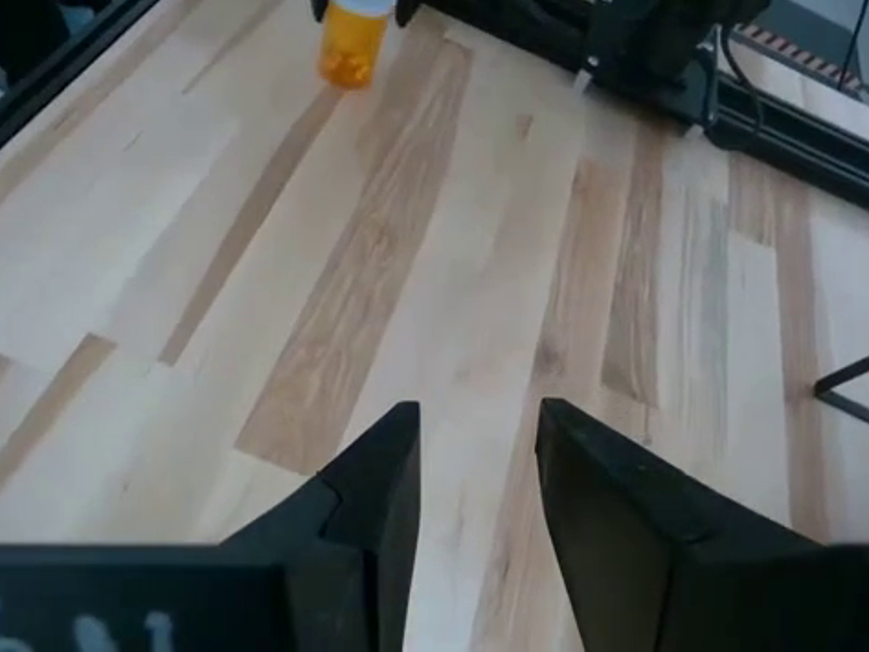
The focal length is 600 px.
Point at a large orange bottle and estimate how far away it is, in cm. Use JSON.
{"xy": [346, 54], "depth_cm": 39.6}
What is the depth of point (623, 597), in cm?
6.9
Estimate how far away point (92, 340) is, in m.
0.29
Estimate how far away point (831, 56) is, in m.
2.65
